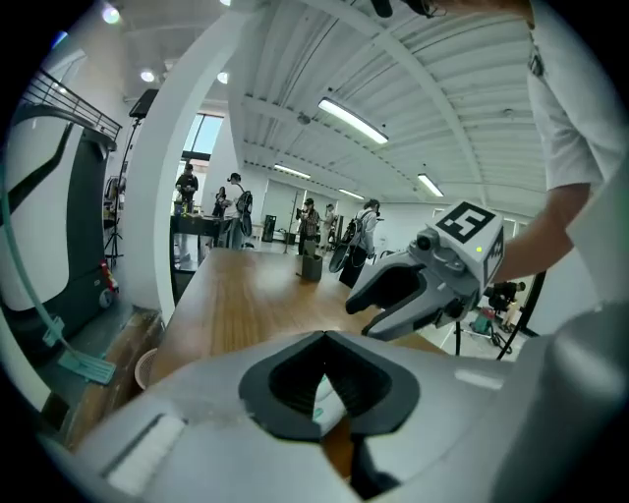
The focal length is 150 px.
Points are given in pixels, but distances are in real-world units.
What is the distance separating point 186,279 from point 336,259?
1809 millimetres

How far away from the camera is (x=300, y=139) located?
2879mm

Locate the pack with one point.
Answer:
[329, 398]

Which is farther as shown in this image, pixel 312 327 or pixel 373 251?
pixel 373 251

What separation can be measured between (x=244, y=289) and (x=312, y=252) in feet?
1.066

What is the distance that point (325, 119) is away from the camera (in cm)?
204.7

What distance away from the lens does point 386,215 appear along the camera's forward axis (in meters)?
4.859

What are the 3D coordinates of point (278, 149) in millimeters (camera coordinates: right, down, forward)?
(-1073, -2848, 3498)

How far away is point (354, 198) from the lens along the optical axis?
16.453 feet

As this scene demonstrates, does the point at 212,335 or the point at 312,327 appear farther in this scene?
the point at 312,327

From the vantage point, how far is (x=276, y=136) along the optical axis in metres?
2.826

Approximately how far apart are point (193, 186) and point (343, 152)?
369.6 centimetres

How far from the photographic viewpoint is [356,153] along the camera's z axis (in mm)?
2748

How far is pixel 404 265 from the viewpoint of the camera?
167 mm

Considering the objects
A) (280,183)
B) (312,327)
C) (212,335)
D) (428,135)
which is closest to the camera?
(212,335)

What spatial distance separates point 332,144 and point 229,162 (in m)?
3.901

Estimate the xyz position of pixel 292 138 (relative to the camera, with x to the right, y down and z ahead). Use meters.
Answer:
(-0.578, -2.626, 2.833)

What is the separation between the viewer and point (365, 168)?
354.3 cm
